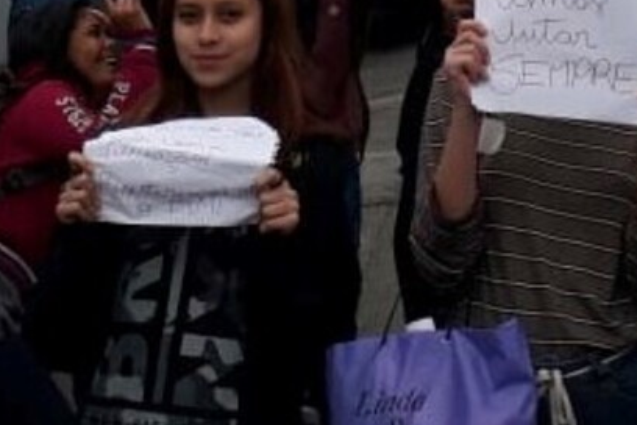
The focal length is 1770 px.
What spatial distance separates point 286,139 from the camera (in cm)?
321

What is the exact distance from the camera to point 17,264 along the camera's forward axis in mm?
4530

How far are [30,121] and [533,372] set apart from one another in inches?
71.4

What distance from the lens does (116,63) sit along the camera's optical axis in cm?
473

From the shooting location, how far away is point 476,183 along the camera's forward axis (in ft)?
10.8

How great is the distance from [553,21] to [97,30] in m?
1.86

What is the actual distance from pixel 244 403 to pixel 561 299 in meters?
0.64

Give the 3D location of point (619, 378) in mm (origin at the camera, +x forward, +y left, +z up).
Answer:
(3296, -554, -306)

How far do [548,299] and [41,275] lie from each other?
935mm

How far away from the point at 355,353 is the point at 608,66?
2.26ft

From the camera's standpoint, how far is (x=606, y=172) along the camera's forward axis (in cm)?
331

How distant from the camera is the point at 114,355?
3.13m

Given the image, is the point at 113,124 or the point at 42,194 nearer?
the point at 113,124

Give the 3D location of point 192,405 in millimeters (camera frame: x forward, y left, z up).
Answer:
(3062, 216, -331)

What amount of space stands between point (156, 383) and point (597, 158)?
924mm

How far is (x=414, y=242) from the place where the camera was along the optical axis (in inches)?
132

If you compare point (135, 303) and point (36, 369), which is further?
point (36, 369)

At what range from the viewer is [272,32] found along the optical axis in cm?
333

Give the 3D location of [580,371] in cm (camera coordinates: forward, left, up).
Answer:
(327, -48, -29)

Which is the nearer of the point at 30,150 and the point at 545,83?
the point at 545,83

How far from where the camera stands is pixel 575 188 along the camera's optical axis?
10.8 ft
